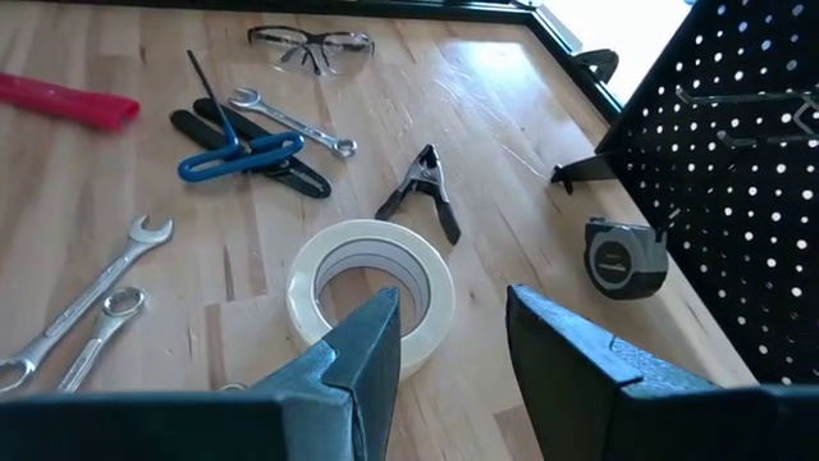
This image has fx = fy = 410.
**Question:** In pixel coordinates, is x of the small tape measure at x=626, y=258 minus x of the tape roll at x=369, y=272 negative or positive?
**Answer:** positive

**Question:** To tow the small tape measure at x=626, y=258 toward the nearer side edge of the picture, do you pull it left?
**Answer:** no

